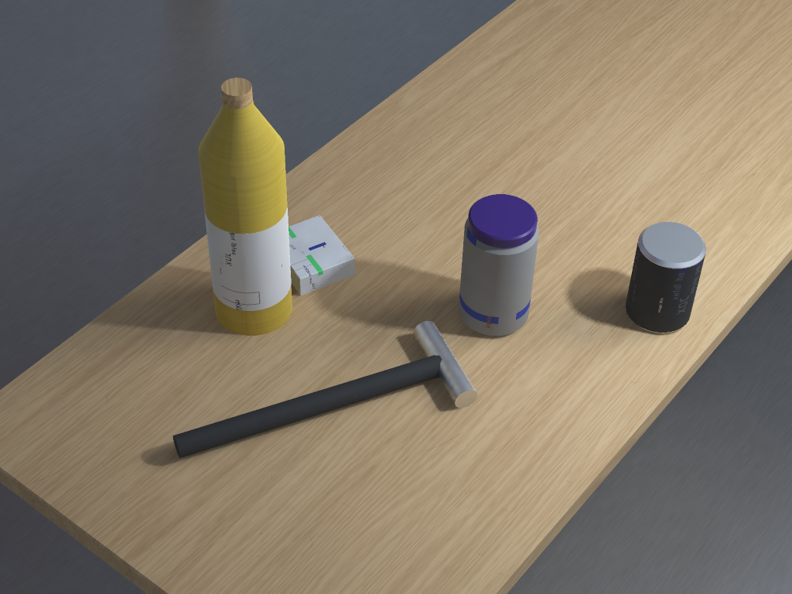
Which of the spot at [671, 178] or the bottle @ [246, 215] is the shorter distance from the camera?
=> The bottle @ [246, 215] is the nearer one.
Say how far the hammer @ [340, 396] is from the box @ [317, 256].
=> They're about 0.2 m apart.
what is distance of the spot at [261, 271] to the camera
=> 1.5 m, roughly.
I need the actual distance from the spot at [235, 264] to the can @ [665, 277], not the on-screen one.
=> That's roughly 0.5 m.
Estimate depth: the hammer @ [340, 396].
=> It's 1.5 m away.
